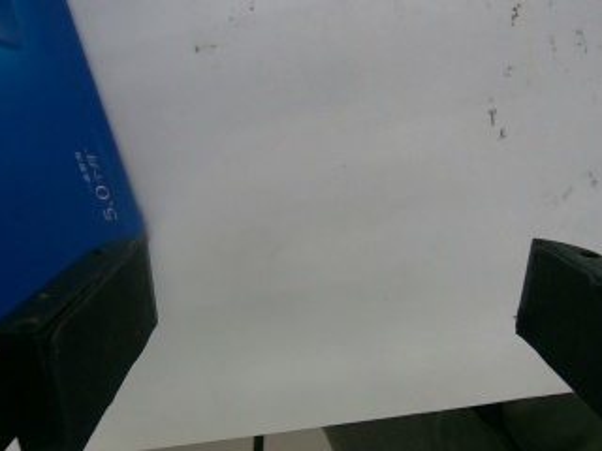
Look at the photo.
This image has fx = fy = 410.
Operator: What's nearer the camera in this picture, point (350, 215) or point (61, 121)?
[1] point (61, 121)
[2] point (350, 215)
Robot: 1
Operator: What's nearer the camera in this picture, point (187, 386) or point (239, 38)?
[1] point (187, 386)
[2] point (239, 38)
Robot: 2
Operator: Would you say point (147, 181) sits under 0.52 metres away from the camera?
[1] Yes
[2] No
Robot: 1
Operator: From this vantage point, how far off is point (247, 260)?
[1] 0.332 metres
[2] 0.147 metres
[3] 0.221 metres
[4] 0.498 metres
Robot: 3
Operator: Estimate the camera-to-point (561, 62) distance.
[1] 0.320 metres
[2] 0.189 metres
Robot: 2
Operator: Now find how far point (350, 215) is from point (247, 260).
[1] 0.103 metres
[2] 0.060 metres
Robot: 2
